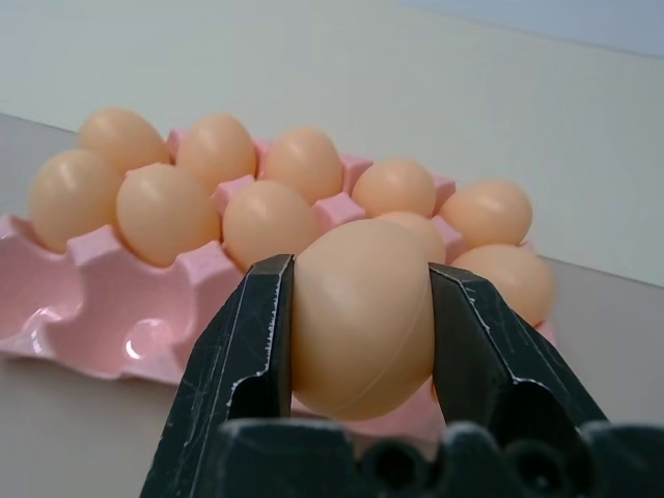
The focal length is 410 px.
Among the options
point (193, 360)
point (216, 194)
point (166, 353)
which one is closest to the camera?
point (193, 360)

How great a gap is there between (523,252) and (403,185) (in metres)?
0.061

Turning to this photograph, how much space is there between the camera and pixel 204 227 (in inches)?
6.65

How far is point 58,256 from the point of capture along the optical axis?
0.557 feet

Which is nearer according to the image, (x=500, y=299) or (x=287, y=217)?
(x=500, y=299)

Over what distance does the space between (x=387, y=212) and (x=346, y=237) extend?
95mm

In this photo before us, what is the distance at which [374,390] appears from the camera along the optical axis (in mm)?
83

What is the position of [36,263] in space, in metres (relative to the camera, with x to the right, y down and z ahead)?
(-0.120, 0.006, 0.168)

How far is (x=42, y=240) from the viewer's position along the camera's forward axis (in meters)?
0.172

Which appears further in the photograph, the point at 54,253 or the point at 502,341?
the point at 54,253

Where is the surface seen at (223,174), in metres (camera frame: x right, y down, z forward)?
(-0.049, -0.036, 0.197)

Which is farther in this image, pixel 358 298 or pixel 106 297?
pixel 106 297

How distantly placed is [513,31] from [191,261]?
1.822ft

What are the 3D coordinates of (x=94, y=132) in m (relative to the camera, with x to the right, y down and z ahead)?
(-0.115, -0.058, 0.202)

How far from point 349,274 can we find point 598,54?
58.1cm

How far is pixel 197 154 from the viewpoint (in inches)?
7.85

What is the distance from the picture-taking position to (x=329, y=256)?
9.1 cm

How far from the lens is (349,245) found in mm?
93

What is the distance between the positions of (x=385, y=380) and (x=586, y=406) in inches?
1.36

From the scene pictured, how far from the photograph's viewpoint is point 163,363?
5.29 inches

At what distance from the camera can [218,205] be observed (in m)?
0.182

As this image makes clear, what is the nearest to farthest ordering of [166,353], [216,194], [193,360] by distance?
[193,360]
[166,353]
[216,194]
